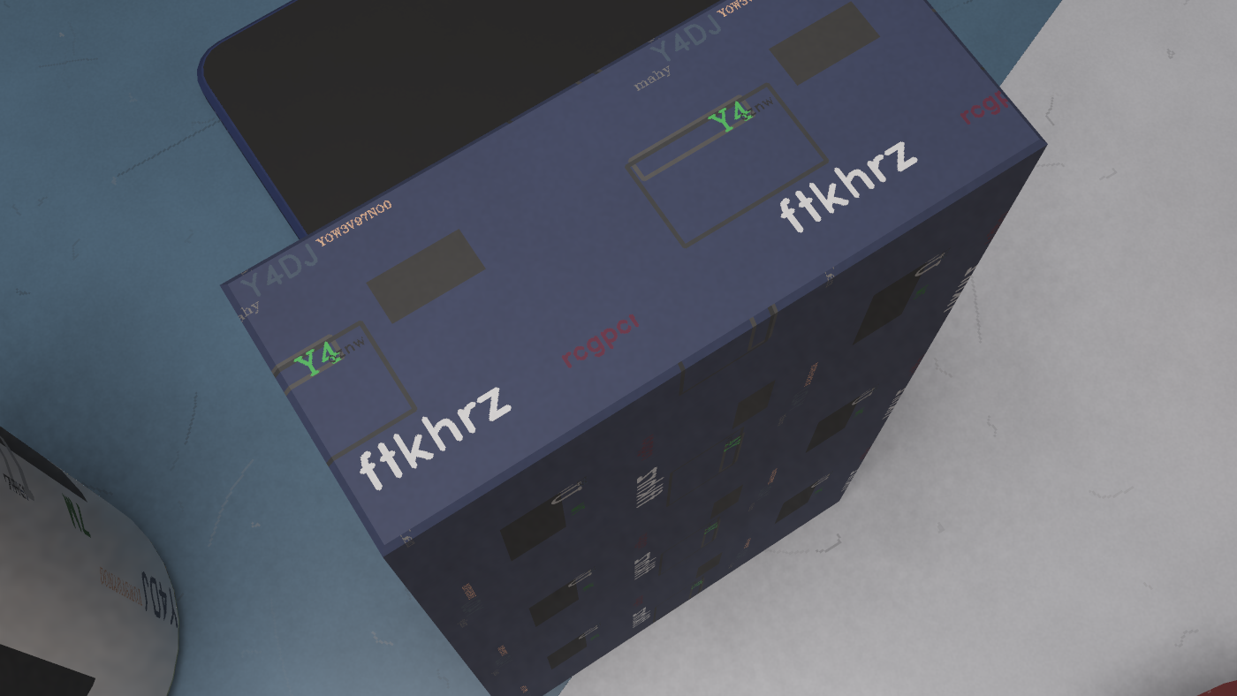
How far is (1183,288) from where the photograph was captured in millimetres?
344

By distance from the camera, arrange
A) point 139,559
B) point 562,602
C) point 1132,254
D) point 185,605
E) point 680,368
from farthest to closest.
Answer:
point 1132,254 > point 185,605 > point 139,559 > point 562,602 > point 680,368

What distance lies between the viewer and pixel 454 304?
0.518 feet

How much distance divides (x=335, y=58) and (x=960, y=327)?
165 millimetres

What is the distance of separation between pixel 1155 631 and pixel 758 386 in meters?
0.176

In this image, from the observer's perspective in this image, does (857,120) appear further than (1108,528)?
No

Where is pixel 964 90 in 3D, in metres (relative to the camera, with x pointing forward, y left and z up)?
(0.166, -0.040, 0.030)

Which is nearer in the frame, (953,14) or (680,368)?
(680,368)

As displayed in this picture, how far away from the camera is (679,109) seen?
0.166m

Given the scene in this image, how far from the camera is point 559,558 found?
20.1 cm

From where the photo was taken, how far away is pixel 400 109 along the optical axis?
1.153 feet

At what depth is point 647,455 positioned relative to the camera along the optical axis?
17.9 centimetres

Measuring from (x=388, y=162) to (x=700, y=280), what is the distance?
0.663 feet

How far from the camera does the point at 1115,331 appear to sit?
1.117 feet

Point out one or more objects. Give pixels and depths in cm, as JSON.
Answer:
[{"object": "box", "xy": [642, 317], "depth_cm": 15.7}]

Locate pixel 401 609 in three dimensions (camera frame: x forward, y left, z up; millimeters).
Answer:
(319, 48, -58)

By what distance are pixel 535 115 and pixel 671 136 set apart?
0.052ft

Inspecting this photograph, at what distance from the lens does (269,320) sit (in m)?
0.157
